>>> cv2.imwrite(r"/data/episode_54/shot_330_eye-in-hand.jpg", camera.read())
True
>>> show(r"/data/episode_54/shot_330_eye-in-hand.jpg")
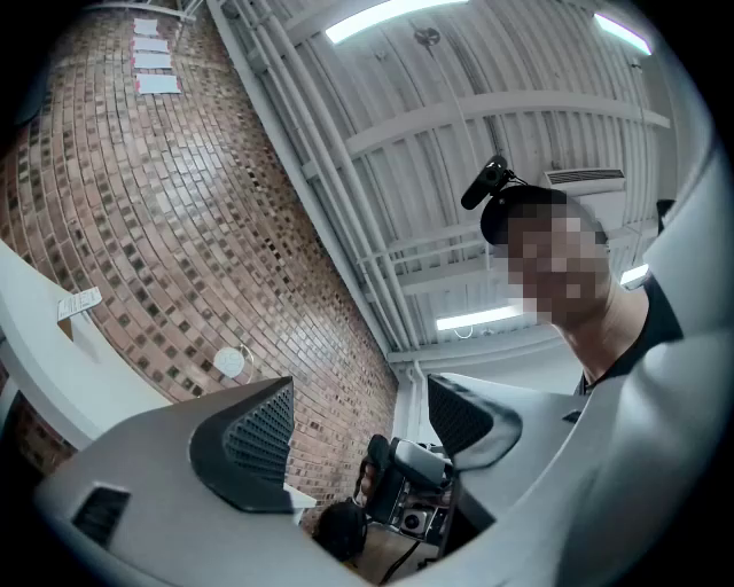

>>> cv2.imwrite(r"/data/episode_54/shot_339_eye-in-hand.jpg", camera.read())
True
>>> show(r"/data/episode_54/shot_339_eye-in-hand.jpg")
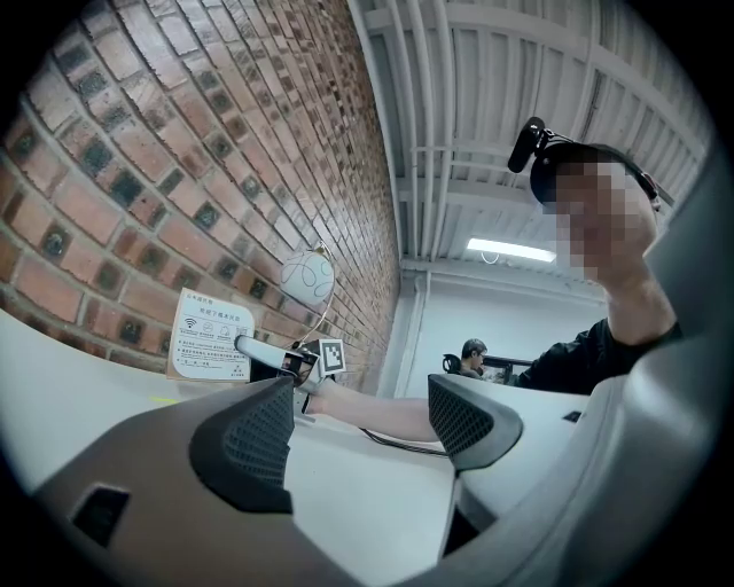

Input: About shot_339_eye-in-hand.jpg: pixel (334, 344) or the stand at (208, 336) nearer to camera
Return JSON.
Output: {"answer": "stand at (208, 336)"}
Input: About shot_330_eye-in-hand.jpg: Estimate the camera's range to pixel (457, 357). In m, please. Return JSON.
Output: {"answer_m": 2.73}
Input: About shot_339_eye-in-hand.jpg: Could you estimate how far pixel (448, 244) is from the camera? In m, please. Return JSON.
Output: {"answer_m": 2.91}
